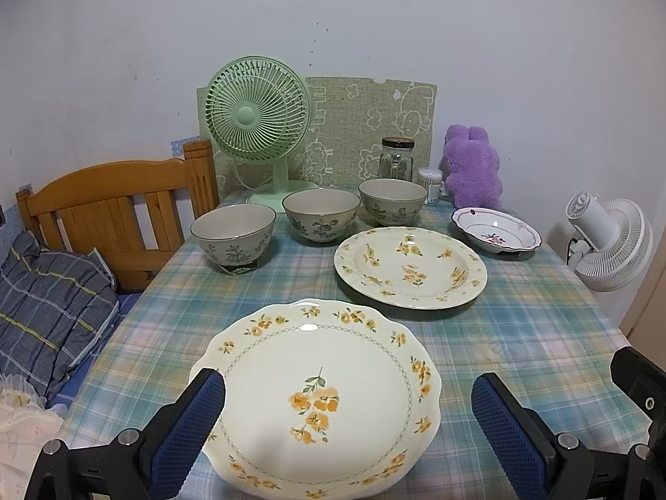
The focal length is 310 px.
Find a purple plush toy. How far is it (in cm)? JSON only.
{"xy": [472, 161], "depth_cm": 63.1}
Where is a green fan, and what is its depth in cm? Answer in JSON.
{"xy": [255, 113], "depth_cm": 47.0}
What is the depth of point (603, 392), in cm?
25.4
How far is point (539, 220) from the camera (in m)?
0.815
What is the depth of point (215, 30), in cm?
52.3
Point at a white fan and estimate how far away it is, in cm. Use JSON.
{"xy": [613, 252], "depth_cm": 59.7}
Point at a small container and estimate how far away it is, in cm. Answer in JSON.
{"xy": [430, 177], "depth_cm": 64.8}
